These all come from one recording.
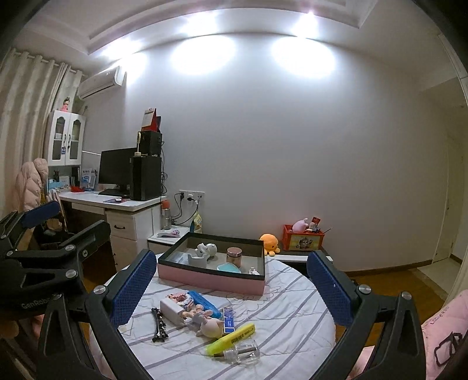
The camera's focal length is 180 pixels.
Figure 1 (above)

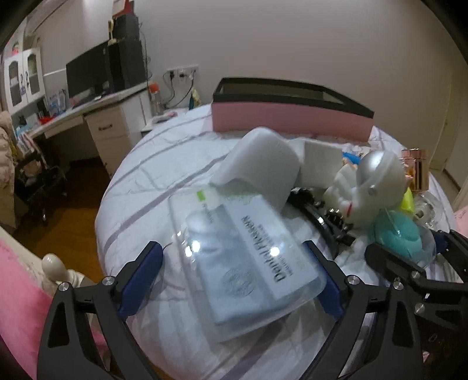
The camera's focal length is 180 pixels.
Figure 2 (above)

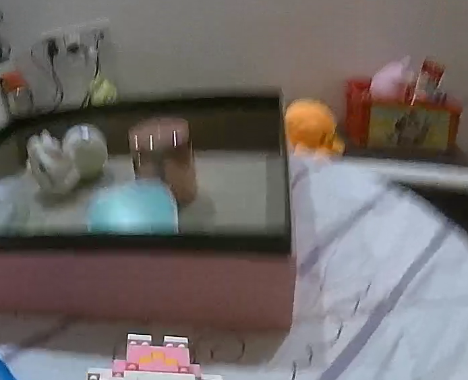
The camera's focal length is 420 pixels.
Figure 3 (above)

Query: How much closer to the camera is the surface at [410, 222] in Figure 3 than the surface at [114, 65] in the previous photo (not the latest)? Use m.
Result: 0.46 meters
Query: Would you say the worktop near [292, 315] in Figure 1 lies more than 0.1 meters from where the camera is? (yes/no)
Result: yes
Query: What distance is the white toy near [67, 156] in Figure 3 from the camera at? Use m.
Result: about 0.32 meters
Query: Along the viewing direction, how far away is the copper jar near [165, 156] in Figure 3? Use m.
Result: about 0.28 meters
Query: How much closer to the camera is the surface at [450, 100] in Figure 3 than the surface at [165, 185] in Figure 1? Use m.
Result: 0.48 meters
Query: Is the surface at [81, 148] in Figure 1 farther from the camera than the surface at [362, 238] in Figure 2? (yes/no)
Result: yes
